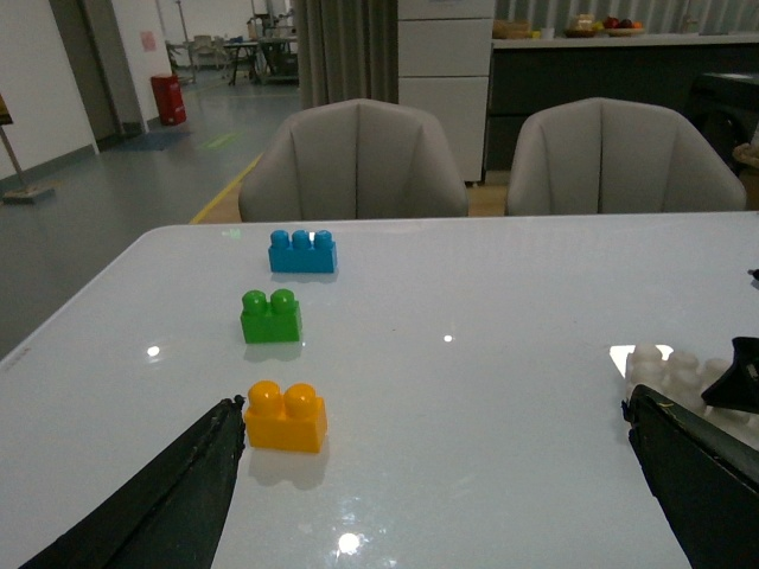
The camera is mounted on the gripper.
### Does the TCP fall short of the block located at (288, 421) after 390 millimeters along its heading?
No

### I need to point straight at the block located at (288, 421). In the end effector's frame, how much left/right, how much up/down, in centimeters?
8.4 centimeters left and 22.1 centimeters down

